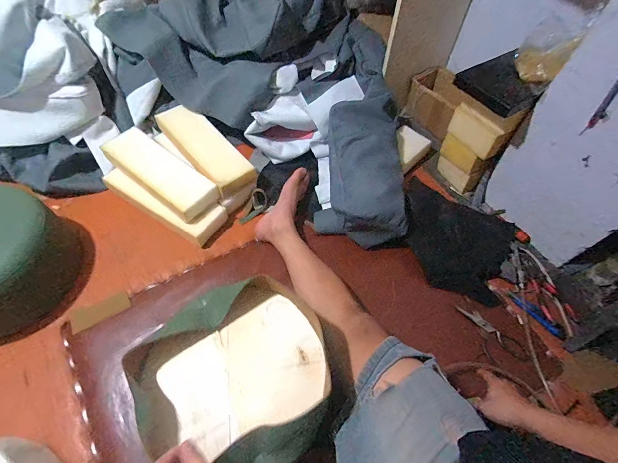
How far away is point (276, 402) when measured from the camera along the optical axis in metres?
0.565

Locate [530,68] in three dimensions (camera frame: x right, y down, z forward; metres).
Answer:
(0.493, -0.361, 0.724)

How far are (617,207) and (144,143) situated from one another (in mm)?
1184

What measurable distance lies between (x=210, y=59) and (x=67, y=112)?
1.412 ft

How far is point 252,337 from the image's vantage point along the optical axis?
62.6 centimetres

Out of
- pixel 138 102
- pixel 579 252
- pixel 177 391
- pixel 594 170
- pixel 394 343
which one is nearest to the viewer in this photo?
pixel 177 391

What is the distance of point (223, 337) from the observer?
2.038ft

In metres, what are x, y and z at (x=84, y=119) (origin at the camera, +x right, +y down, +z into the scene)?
(-0.637, -0.317, 0.925)

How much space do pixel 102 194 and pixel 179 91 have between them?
0.388m

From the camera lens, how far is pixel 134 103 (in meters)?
0.999

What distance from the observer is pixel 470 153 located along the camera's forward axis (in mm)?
898

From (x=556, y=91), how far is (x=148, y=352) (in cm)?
95.3

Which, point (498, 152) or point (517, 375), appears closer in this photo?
point (517, 375)

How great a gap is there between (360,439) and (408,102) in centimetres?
104.0

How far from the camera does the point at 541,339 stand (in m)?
0.779

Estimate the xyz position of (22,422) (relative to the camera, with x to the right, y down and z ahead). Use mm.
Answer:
(-586, 391, 664)

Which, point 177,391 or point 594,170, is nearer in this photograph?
point 177,391

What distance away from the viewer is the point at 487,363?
2.445 ft

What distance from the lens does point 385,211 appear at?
821 millimetres

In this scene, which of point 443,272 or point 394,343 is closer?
point 394,343

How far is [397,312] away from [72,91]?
1.031 meters

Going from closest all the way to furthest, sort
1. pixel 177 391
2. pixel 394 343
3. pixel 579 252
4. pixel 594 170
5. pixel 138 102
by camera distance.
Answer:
pixel 177 391, pixel 394 343, pixel 594 170, pixel 579 252, pixel 138 102

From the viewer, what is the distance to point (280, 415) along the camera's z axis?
1.792 ft
